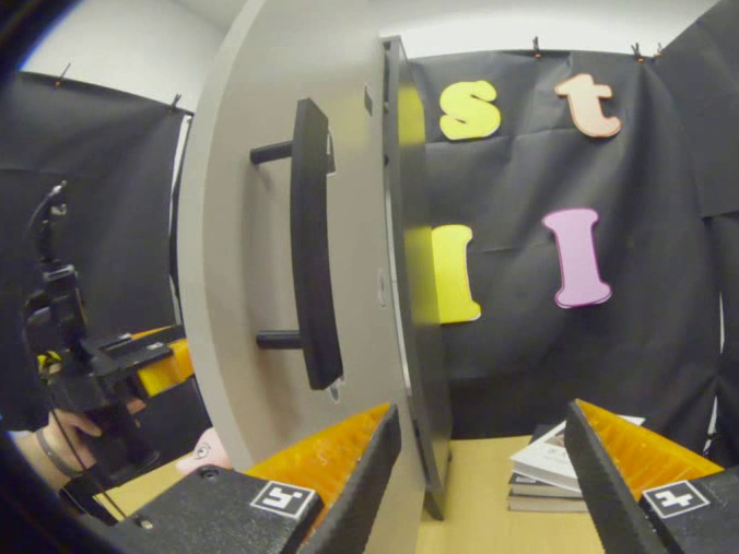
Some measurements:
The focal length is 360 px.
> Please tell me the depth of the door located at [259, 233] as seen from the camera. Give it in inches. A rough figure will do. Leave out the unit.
7
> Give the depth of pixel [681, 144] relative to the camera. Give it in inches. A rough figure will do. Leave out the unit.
24
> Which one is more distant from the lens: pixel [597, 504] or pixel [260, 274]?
pixel [260, 274]
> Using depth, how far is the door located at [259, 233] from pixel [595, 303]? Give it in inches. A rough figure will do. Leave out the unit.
34
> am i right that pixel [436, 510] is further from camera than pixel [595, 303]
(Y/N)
N
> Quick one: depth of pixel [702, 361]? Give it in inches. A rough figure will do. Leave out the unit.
24
